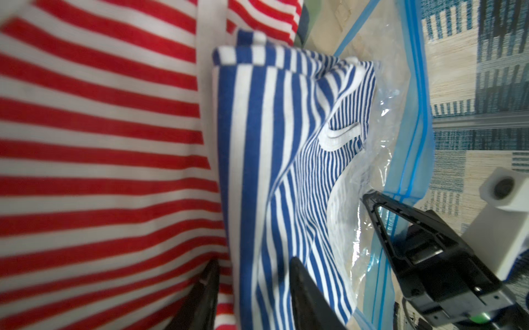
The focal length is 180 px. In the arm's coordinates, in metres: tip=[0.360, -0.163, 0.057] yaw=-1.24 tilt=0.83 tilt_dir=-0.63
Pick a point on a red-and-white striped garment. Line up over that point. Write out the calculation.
Red-and-white striped garment: pixel (98, 58)
Where the gripper would land: (256, 264)
Gap right in the picture ~ -0.061 m
Gap up in the picture ~ 0.081 m
Picture right, in the arm's axes = (cos(yaw), sin(yaw)) = (cos(-1.24), sin(-1.24)) = (0.325, -0.946)
Picture up, in the arm's axes = (-sin(yaw), cos(yaw)) = (0.946, 0.325)
Move = gap right * picture right + gap up * picture up = -0.061 * (0.325, -0.946) + 0.081 * (0.946, 0.325) = (0.057, 0.084) m
Target = tip + move = (0.360, -0.163) + (0.057, 0.084) = (0.417, -0.079) m
Length of the move = sqrt(0.057**2 + 0.084**2) = 0.102 m
Already lined up (within 0.02 m)? 0.102 >= 0.02, so no
